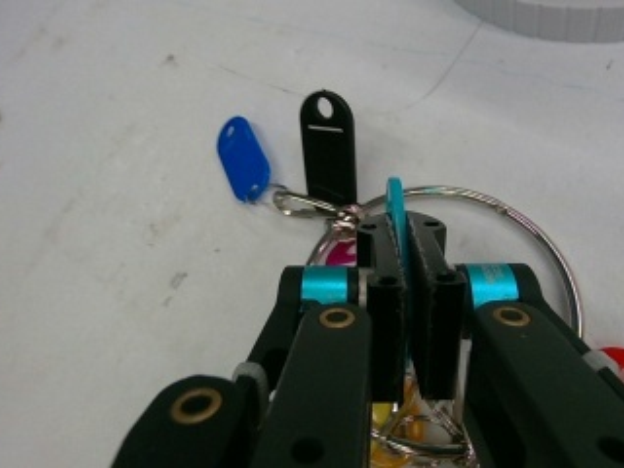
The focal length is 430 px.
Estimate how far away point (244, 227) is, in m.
0.178
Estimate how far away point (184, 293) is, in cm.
17.4
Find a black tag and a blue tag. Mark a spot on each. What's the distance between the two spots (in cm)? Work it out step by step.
Black tag: at (328, 141), depth ≈ 14.5 cm
Blue tag: at (242, 158), depth ≈ 18.4 cm
Gap across the image ≈ 4.0 cm
Depth gap = 18.4 − 14.5 = 3.9 cm
Total distance = √(gap across the image² + depth gap²) = √(4.0² + 3.9²) = 5.6 cm
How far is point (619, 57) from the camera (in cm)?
15.1
